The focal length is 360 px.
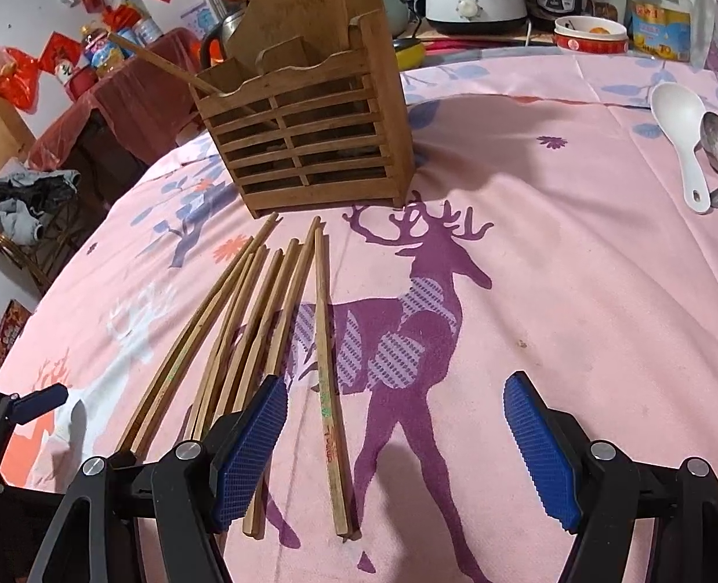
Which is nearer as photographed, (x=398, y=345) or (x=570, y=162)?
(x=398, y=345)

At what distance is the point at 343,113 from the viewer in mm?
214

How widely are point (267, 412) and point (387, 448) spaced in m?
0.06

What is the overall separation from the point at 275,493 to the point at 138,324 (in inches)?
7.60

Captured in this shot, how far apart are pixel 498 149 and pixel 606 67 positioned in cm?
26.1

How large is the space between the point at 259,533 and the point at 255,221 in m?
0.25

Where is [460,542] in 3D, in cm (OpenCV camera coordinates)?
(3.5, 9.4, 10.5)

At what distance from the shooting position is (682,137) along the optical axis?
20.0 centimetres

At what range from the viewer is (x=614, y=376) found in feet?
0.40

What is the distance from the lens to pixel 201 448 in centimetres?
7.6

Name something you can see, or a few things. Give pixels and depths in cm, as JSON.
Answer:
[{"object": "pink deer-print tablecloth", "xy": [570, 321], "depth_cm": 14.6}, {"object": "white plastic spoon", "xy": [683, 136], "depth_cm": 20.0}, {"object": "slatted wooden utensil holder", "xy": [309, 136], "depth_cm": 23.6}]

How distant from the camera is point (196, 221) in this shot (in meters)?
0.33

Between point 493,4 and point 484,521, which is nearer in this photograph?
point 484,521

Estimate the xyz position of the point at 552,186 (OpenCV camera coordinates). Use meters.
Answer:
(0.131, -0.073, 0.212)

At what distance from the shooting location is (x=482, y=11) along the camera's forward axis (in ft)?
1.68

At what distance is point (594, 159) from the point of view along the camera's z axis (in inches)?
8.60

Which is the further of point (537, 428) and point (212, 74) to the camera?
point (212, 74)

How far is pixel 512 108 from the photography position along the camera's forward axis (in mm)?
299
